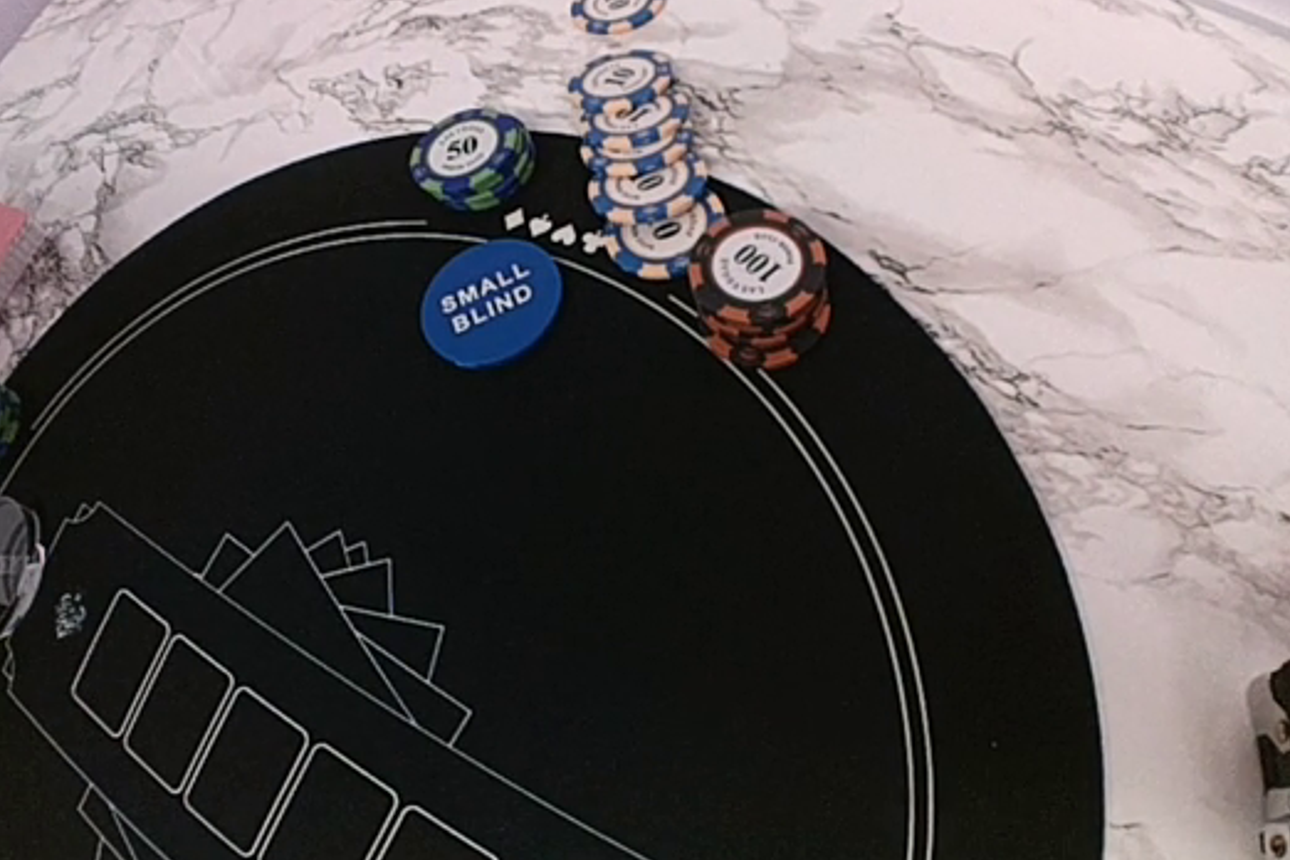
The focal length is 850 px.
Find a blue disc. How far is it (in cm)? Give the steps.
Pixel: (490, 302)
Opposite edges: (425, 337), (557, 271)
Size in pixels = sqrt((557 - 425)^2 + (337 - 271)^2) = 148 px
Actual size: about 4.8 cm
Depth = focal length * actual size / size in pixels = 850 * 4.8 / 148 = 27.6 cm
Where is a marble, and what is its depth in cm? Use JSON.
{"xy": [1145, 211], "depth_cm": 23.6}
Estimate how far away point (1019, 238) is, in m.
0.243
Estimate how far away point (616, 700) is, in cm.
22.3
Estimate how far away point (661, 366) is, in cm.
25.2
